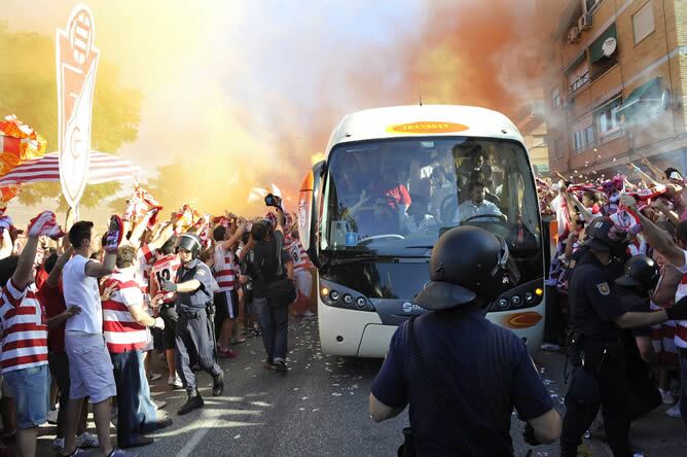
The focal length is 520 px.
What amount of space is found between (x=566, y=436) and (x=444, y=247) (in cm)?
203

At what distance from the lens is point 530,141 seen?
40.5 metres

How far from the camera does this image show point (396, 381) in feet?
5.93

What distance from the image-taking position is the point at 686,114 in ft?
53.4

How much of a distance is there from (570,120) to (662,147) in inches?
425

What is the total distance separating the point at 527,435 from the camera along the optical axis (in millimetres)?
1839

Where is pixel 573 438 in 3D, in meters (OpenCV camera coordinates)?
(1.36, 1.25, 3.06)

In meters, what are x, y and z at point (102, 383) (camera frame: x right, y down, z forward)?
(-1.80, 1.15, 3.86)

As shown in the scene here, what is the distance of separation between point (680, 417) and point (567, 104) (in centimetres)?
2618

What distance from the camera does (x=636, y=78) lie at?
19.4m

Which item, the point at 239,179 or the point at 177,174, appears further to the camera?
the point at 177,174

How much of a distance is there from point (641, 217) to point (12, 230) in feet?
18.9

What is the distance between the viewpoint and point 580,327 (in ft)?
10.7

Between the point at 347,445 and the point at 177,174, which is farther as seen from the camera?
the point at 177,174

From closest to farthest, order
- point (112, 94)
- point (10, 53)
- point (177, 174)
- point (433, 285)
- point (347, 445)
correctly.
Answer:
point (433, 285)
point (347, 445)
point (10, 53)
point (112, 94)
point (177, 174)

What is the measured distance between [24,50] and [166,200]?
21.0 meters

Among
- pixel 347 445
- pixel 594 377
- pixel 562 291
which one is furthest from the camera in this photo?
pixel 562 291

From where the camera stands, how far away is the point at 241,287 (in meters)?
8.81

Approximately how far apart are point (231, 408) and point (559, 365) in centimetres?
368

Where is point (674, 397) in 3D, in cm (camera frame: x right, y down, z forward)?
(295, 151, 461)

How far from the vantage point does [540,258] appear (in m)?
5.17

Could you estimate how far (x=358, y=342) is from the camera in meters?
5.23

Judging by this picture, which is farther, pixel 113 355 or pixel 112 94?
pixel 112 94
